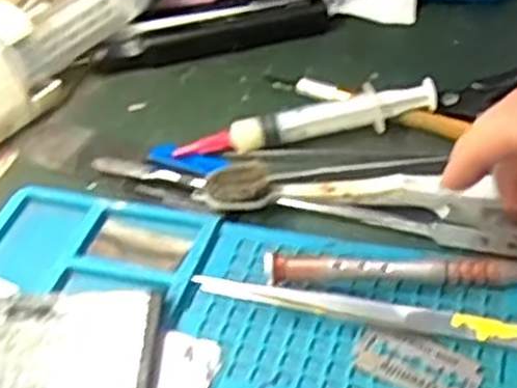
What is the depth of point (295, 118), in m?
0.35
